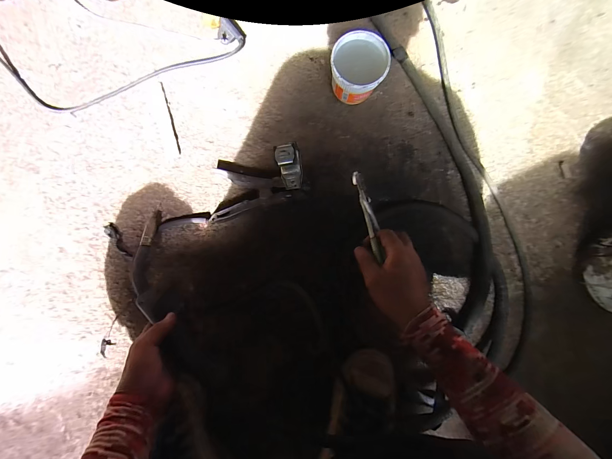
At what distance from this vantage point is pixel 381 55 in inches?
17.09

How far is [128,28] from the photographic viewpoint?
50.9 cm

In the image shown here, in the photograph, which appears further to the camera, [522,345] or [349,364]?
[522,345]

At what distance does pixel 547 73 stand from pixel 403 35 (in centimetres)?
29.3

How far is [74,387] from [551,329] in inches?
34.19

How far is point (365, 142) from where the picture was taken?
0.509 metres

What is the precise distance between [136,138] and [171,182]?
103 millimetres

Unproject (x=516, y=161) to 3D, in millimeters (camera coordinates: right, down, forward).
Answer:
(400, -129, 512)

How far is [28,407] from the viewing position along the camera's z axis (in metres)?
0.475

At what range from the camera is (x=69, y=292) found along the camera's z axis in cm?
47.9

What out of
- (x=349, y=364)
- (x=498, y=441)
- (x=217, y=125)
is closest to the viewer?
(x=498, y=441)

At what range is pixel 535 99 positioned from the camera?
52.1 centimetres

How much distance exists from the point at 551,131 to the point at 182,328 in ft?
2.458

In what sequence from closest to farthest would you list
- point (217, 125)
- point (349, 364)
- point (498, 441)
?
1. point (498, 441)
2. point (349, 364)
3. point (217, 125)

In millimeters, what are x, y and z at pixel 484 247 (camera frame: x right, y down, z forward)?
(318, 33, 480)

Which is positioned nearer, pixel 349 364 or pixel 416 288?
pixel 416 288

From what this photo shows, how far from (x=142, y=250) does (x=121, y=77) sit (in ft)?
1.091

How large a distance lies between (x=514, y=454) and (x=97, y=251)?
63.4 centimetres

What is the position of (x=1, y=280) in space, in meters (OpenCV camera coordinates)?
(-0.541, 0.091, 0.478)

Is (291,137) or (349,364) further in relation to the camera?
(291,137)

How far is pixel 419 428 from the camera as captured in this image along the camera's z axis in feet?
1.454

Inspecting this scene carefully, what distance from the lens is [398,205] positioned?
0.507 m

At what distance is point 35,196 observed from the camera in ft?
1.584
